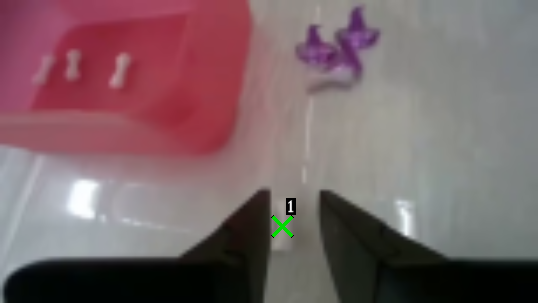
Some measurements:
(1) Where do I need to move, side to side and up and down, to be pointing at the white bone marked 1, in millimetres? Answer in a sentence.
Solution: The in-plane displacement between the gripper axis and the white bone marked 1 amounts to 5 millimeters to the left and 24 millimeters down.
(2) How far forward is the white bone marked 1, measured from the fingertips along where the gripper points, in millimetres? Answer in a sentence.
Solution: Looking down the gripper's axis, the fingertips are behind the white bone marked 1 by 17 millimeters.
